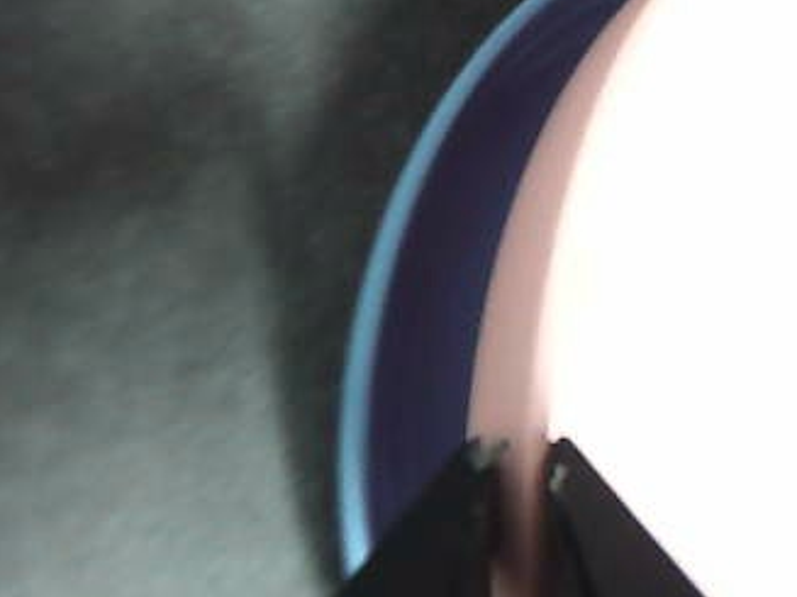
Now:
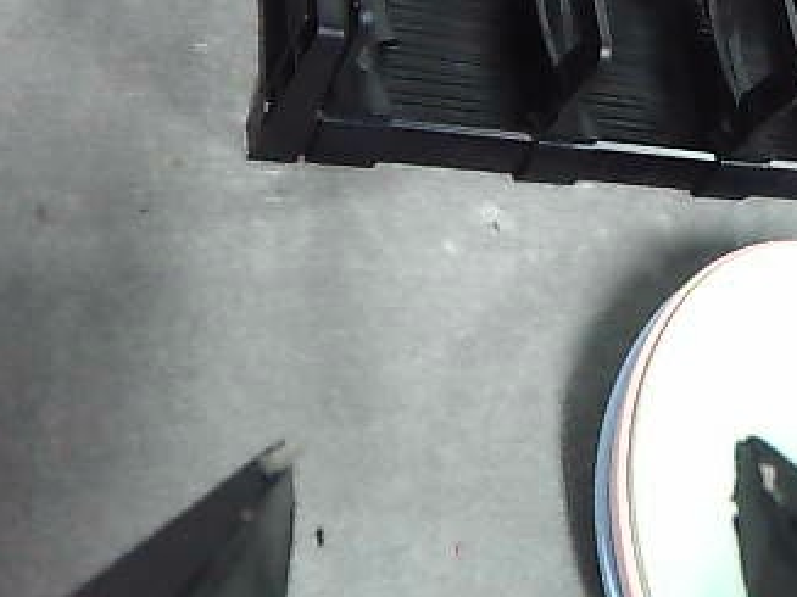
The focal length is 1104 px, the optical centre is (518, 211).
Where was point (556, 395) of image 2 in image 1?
[279, 252]
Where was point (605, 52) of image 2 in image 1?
out of view
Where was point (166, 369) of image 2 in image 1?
out of view
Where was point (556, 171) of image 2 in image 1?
out of view
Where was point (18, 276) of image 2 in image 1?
out of view
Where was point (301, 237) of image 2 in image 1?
out of view
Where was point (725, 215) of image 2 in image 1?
out of view
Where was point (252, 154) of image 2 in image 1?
out of view
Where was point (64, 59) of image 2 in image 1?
out of view
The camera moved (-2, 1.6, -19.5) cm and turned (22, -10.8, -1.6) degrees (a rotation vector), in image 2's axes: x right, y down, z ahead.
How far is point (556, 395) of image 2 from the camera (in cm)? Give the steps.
In image 1: (279, 252)
Lens distortion: small
Without the rotation = (279, 252) rotated by (-22, 10.8, 1.6) degrees = (474, 696)
Disparity in y = 696 - 395 = 301 px
Pixels from centre = 696 - 211 = 485 px
Depth = (focal length × move down - pixels from centre × move ahead) / disparity = (1104 × 1.6 - 485 × (-19.5)) / 301 = (1766.4 - (-9457.5)) / 301 = 11223.9 / 301 = 37.3 cm
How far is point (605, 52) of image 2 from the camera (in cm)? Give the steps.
In image 1: out of view, so can't triangulate
Depth by eye ≈ 33.9 cm
